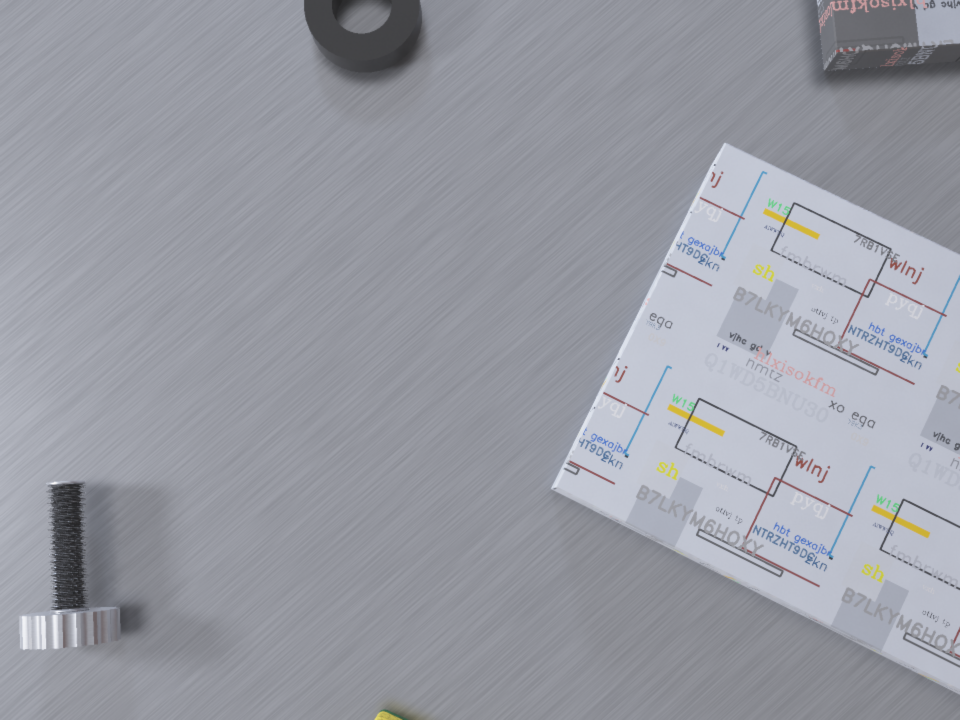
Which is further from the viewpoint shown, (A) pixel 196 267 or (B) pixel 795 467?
(A) pixel 196 267

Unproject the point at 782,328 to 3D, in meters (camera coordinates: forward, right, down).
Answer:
(0.632, 0.148, -0.015)

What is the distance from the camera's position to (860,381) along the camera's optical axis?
0.628 meters

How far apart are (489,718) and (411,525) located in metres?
0.106

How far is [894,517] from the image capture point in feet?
2.035

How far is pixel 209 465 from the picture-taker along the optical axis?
0.680 meters

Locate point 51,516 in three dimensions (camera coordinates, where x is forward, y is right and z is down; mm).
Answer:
(650, -215, 79)

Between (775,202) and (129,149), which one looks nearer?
(775,202)

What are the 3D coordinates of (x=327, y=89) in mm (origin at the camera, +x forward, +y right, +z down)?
(702, -83, -147)

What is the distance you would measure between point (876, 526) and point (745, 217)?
0.162 m

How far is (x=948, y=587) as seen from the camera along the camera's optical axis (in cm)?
61.6

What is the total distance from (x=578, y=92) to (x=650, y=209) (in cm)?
7.5

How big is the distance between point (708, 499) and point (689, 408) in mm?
45

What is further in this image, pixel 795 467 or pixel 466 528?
pixel 466 528

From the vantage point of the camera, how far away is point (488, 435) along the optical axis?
0.679 m

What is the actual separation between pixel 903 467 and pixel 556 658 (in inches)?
7.79

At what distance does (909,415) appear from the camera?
0.626 m

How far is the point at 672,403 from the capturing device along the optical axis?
629 millimetres

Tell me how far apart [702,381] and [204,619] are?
283 mm

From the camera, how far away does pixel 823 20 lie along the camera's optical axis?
27.20 inches

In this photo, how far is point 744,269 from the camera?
636 mm
